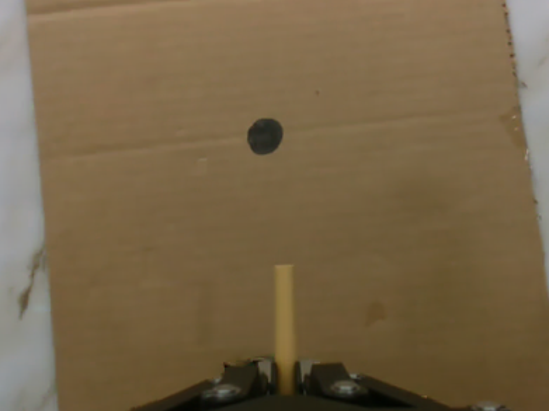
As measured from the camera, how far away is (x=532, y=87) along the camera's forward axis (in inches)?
15.16

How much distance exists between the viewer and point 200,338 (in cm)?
36.6

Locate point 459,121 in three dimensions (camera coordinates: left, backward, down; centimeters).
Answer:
(-11.2, -37.8, -5.1)

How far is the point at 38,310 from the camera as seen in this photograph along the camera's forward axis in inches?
14.73

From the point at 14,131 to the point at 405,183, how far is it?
0.234 m

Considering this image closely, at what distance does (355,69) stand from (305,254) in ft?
0.379

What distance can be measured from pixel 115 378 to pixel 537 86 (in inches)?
11.99

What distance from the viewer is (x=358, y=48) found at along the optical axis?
1.251 ft

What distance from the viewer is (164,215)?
14.71 inches

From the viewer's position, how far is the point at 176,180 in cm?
37.5

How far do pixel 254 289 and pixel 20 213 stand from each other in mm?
145

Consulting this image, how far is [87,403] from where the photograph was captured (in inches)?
14.35

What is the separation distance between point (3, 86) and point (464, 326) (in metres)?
0.307

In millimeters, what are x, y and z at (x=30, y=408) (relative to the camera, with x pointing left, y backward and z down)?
(139, -369, 116)

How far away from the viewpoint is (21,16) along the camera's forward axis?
1.272ft

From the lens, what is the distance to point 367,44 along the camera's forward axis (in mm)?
381

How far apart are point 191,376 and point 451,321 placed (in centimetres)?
15.3

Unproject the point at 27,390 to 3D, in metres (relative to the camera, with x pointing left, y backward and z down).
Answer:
(0.141, -0.370, 0.106)
